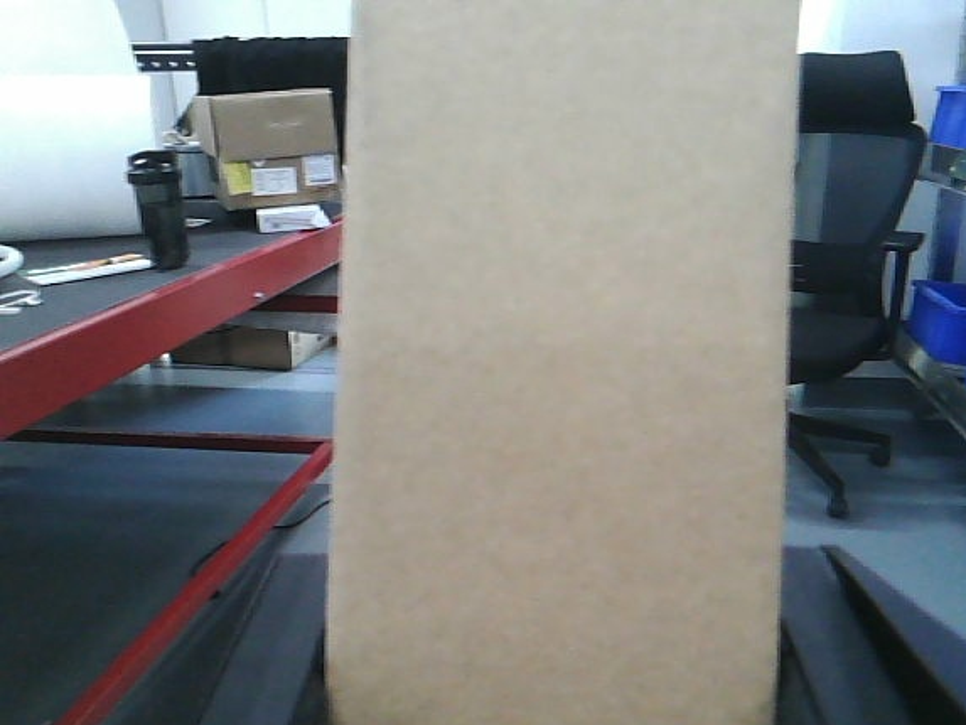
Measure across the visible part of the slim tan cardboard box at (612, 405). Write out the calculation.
Actual size ≈ 4.5 cm
Edges: (338, 396), (784, 411)
Size in the image = √((784 − 338)² + (411 − 396)²) = 446 px
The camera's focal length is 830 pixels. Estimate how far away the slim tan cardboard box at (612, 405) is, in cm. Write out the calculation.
Depth = focal length × actual size / size in the image = 830 × 4.5 / 446 = 8.4 cm
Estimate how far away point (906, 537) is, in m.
2.139
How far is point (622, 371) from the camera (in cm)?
8.2
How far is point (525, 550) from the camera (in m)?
0.083
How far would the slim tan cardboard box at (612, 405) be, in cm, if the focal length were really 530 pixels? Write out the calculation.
Depth = focal length × actual size / size in the image = 530 × 4.5 / 446 = 5.3 cm
